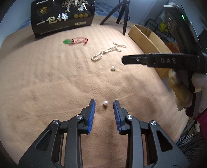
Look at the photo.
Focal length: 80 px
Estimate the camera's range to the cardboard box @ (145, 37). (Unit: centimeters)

Roughly 23.2cm from the viewpoint.

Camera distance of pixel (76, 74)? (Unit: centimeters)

Depth: 16.2cm.

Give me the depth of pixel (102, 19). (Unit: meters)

The camera is 0.333m from pixel (102, 19).

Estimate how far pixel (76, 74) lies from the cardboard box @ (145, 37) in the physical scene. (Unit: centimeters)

Roughly 26.6cm in a straight line.

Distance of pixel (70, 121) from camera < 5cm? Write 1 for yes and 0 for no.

0

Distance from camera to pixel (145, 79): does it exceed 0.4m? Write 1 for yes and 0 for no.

0

